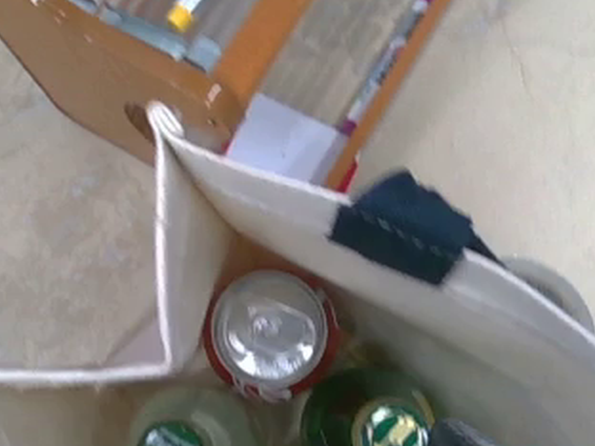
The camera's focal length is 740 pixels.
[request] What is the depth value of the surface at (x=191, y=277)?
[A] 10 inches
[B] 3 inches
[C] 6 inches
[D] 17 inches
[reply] A
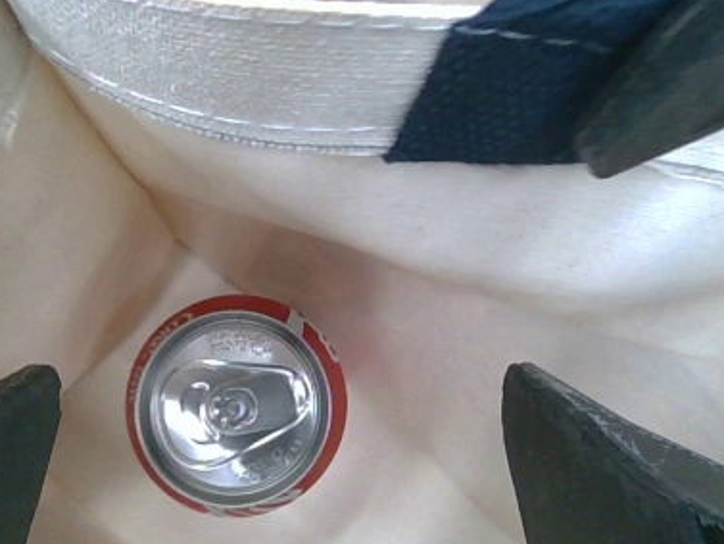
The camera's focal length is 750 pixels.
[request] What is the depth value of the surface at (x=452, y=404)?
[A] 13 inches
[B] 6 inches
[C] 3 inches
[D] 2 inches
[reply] A
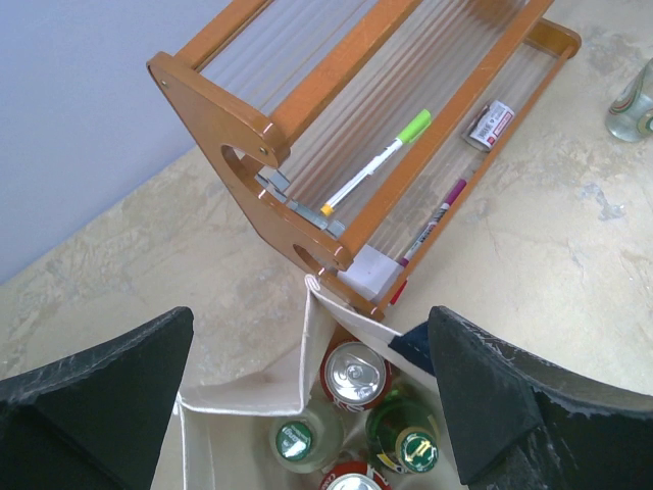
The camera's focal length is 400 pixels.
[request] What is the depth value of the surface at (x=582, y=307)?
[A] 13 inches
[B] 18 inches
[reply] B
